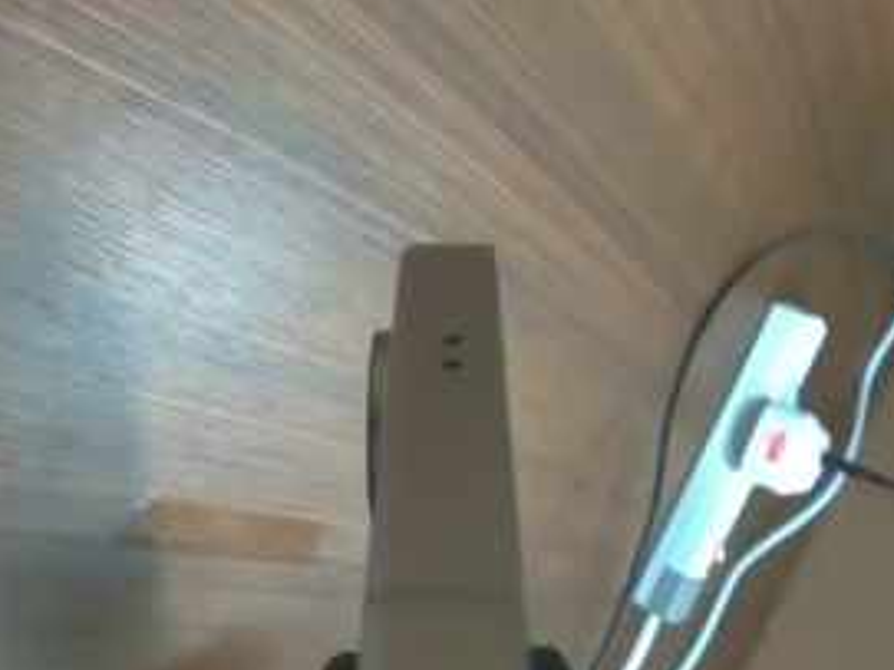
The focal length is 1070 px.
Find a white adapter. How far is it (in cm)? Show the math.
Position in the image: (766, 443)
Opposite edges: (684, 619), (824, 331)
Apparent span = √((824 - 684)² + (619 - 331)²) = 320 px
Physical span ≈ 19.8 cm
Depth = focal length · physical span / apparent span = 1070 · 19.8 / 320 = 66.2 cm
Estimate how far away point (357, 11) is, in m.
0.279
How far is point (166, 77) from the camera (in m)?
0.240
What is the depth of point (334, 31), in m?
0.275
